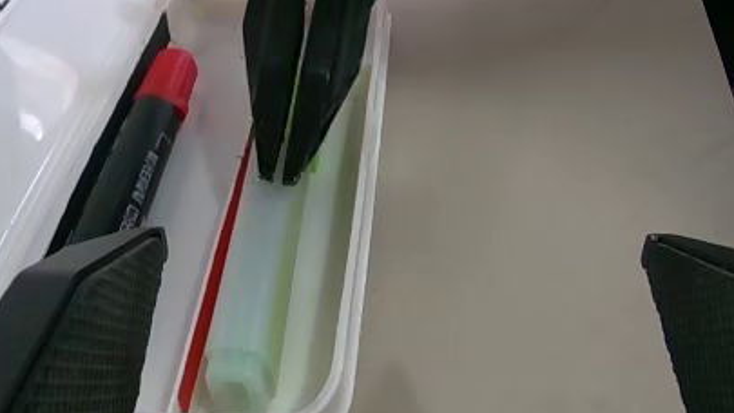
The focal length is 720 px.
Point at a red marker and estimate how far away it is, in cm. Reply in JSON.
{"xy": [127, 183], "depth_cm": 22.2}
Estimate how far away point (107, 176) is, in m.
0.223
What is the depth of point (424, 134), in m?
0.242
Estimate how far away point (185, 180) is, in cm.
22.9
